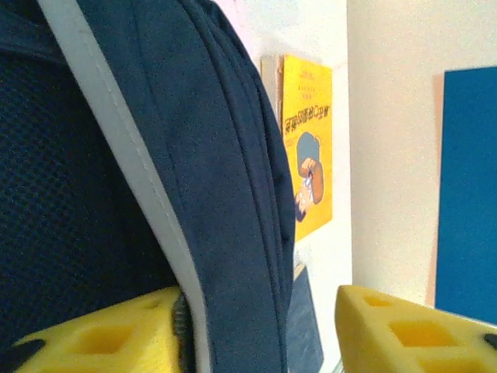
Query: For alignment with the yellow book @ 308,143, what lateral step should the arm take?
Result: From here, 5.7cm right.
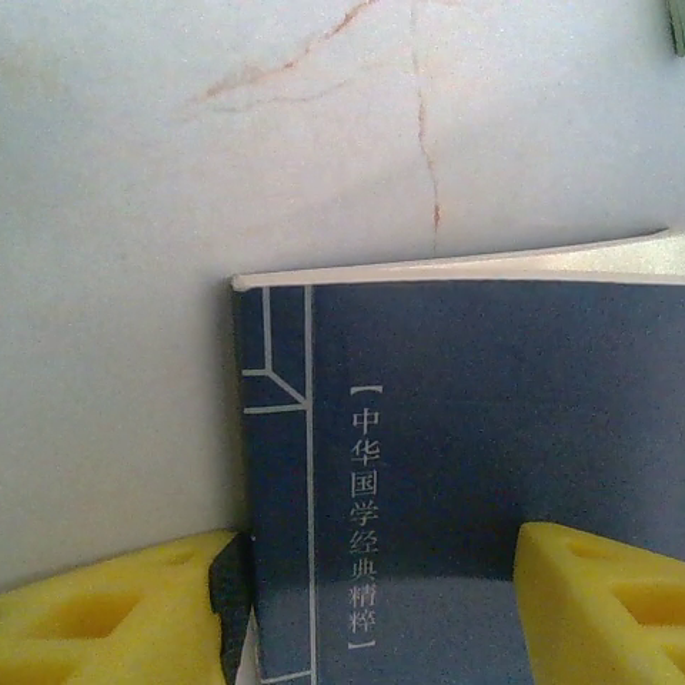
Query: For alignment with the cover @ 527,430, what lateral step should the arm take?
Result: From here, 2.2cm right.
